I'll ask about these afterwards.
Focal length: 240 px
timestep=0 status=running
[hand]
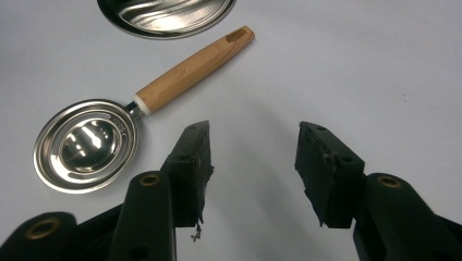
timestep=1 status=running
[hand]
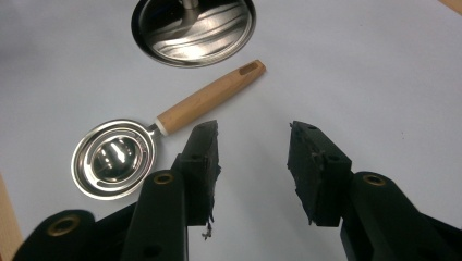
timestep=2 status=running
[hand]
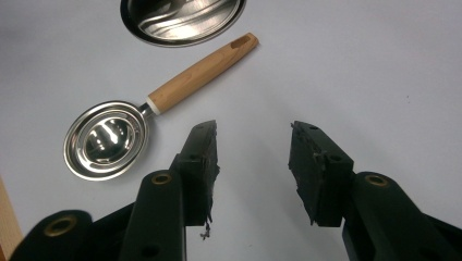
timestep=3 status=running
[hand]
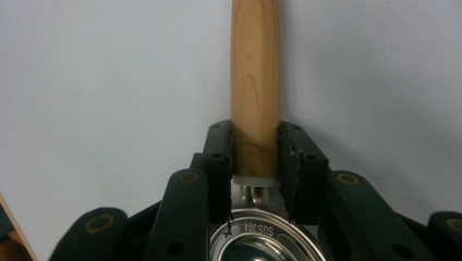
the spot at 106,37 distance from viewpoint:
13.7 centimeters
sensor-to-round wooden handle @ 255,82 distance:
9.0 centimeters
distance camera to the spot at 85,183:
13.9 centimeters
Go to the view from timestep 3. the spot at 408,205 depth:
10.1 centimeters
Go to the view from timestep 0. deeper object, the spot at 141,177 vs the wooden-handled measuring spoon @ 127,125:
The wooden-handled measuring spoon @ 127,125
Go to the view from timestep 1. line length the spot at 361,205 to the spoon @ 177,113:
17.6 centimeters
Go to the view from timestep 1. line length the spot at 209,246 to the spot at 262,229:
4.4 centimeters
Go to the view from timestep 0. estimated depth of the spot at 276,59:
22.0 centimeters
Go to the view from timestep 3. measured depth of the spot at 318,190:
7.2 centimeters
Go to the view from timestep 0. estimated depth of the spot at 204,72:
19.9 centimeters
